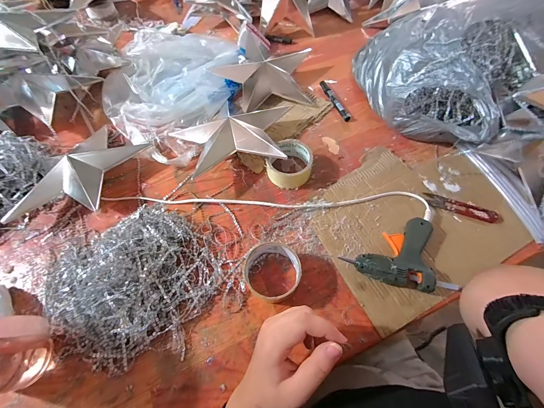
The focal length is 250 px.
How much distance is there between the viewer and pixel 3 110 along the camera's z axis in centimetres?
57.1

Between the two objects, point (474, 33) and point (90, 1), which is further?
point (90, 1)

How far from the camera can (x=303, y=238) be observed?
1.380ft

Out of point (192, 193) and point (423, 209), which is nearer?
point (423, 209)

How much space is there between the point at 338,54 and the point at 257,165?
420 mm

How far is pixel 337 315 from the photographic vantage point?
1.186 feet

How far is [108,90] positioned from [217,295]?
21.59 inches

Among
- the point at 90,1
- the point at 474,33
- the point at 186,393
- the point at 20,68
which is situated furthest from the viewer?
the point at 90,1

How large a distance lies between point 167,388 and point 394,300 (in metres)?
0.34

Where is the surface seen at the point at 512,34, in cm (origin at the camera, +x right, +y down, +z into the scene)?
(40.7, -28.6, 41.8)

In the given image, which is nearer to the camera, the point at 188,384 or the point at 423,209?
the point at 188,384

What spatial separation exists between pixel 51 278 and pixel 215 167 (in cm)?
32.8

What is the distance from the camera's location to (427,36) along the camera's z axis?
426 millimetres

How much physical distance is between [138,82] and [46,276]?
17.81 inches

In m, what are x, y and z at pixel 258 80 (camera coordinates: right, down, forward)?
(-0.030, -0.283, 0.563)

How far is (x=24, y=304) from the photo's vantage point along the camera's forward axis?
393mm

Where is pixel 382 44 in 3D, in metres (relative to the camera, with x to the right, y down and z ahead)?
(0.237, -0.341, 0.529)

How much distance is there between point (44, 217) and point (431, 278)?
2.220 ft

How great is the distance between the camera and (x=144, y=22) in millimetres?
789

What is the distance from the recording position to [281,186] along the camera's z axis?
46.7 cm

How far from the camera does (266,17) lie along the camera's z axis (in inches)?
26.72

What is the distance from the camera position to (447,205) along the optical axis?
17.14 inches

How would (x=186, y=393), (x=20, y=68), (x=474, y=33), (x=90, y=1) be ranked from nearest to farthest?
(x=186, y=393) < (x=474, y=33) < (x=20, y=68) < (x=90, y=1)
